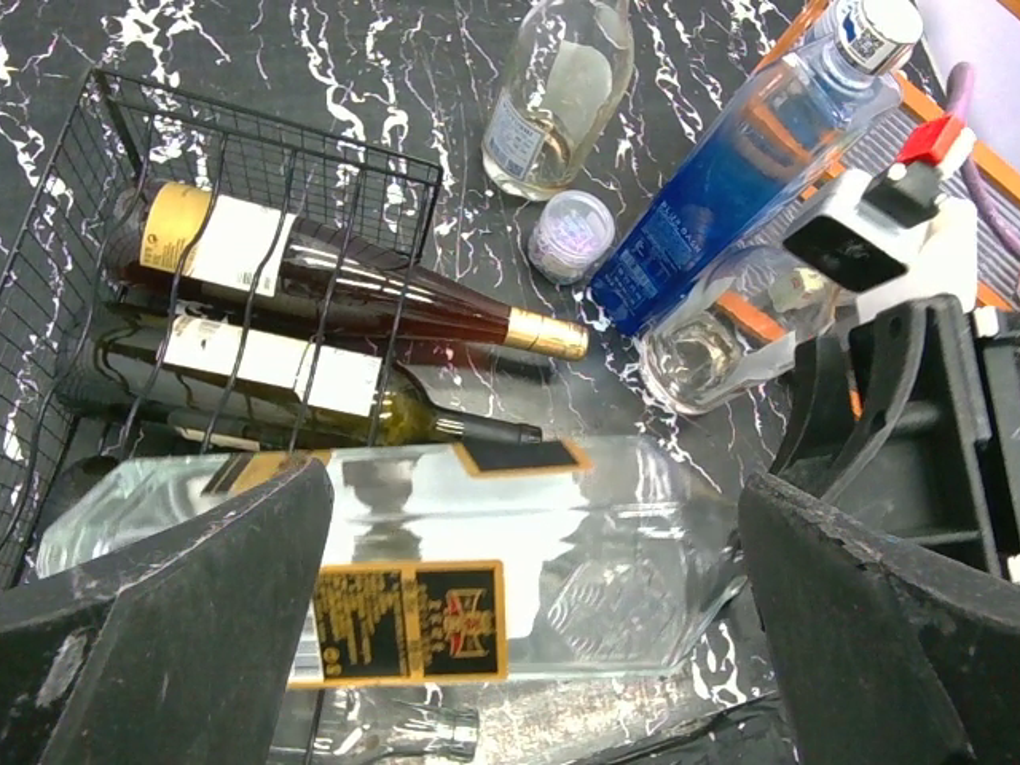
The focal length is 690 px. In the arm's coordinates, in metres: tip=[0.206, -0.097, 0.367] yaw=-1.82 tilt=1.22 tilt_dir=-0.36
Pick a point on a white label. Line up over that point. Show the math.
White label: pixel (512, 139)
Spot straight below the gripper: (470, 511)
Offset right in the picture ≈ 0.070 m
Offset up in the picture ≈ 0.325 m
Picture right, in the arm's axes = (cos(yaw), sin(yaw)) = (cos(-1.82), sin(-1.82)) = (-0.247, -0.969)
Picture up, in the arm's axes = (-sin(yaw), cos(yaw)) = (0.969, -0.247)
Move = offset right × picture right + offset up × picture up = 0.070 × (-0.247, -0.969) + 0.325 × (0.969, -0.247) = (0.298, -0.148) m
Target = tip + move = (0.206, -0.097) + (0.298, -0.148) = (0.504, -0.245) m
Distance to move = √(0.298² + (-0.148)²) = 0.333 m
Lined up before the move (within 0.02 m)? 0.333 ≥ 0.02, so no
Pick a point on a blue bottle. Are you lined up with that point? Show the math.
Blue bottle: pixel (813, 99)
Spot straight below the gripper: (470, 511)
Offset right in the picture ≈ 0.171 m
Offset up in the picture ≈ 0.217 m
Picture right, in the arm's axes = (cos(yaw), sin(yaw)) = (cos(-1.82), sin(-1.82)) = (-0.247, -0.969)
Picture up, in the arm's axes = (-sin(yaw), cos(yaw)) = (0.969, -0.247)
Move = offset right × picture right + offset up × picture up = 0.171 × (-0.247, -0.969) + 0.217 × (0.969, -0.247) = (0.168, -0.219) m
Target = tip + move = (0.206, -0.097) + (0.168, -0.219) = (0.374, -0.316) m
Distance to move = √(0.168² + (-0.219)²) = 0.276 m
Lined up (within 0.02 m)? 0.276 ≥ 0.02, so no
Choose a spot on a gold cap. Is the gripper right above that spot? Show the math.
Gold cap: pixel (545, 335)
Spot straight below the gripper: (470, 511)
Offset right in the picture ≈ 0.101 m
Offset up in the picture ≈ 0.167 m
Picture right, in the arm's axes = (cos(yaw), sin(yaw)) = (cos(-1.82), sin(-1.82)) = (-0.247, -0.969)
Picture up, in the arm's axes = (-sin(yaw), cos(yaw)) = (0.969, -0.247)
Move = offset right × picture right + offset up × picture up = 0.101 × (-0.247, -0.969) + 0.167 × (0.969, -0.247) = (0.137, -0.139) m
Target = tip + move = (0.206, -0.097) + (0.137, -0.139) = (0.343, -0.236) m
Distance to move = √(0.137² + (-0.139)²) = 0.195 m
Lined up (within 0.02 m)? 0.195 ≥ 0.02, so no
